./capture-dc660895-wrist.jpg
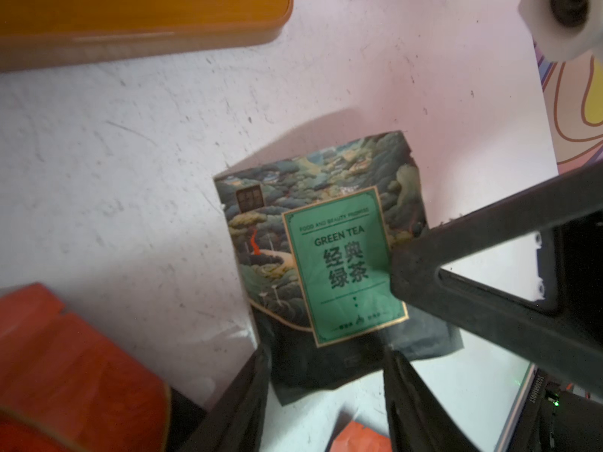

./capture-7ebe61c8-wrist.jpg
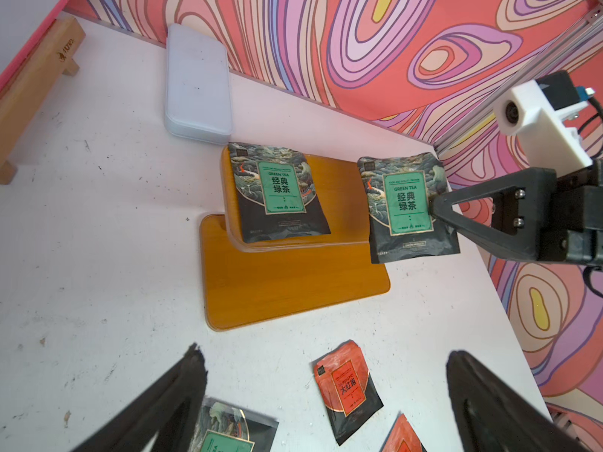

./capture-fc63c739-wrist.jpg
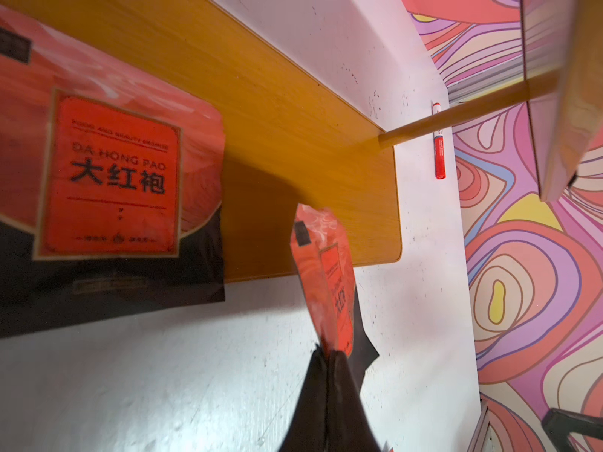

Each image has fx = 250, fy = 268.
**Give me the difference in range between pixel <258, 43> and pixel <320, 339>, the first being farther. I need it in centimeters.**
6.2 cm

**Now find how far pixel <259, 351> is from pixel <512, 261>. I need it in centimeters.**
63.8 cm

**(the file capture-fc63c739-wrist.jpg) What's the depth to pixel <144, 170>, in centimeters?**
10.1 cm

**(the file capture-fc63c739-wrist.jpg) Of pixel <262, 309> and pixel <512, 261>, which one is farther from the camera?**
pixel <512, 261>

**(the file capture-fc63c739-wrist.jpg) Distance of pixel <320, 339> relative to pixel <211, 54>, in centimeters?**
13.7 cm

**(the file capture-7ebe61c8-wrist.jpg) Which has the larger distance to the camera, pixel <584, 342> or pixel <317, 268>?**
pixel <584, 342>

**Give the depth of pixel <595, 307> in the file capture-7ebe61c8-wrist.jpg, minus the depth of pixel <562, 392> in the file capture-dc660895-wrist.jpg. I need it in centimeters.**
26.8 cm

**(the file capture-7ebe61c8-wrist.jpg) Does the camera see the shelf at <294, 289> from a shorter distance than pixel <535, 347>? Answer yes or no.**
yes

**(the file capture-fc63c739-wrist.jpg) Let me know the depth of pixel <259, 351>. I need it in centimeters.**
14.4 cm

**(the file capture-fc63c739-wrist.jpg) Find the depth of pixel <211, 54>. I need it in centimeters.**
13.2 cm

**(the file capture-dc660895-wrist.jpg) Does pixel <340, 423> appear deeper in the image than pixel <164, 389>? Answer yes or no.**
yes

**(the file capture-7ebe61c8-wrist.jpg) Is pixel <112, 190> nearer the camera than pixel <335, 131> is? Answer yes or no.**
yes

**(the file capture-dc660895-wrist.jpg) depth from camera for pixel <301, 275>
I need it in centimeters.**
9.7 cm

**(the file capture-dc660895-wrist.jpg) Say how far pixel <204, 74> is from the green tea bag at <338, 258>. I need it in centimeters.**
7.8 cm

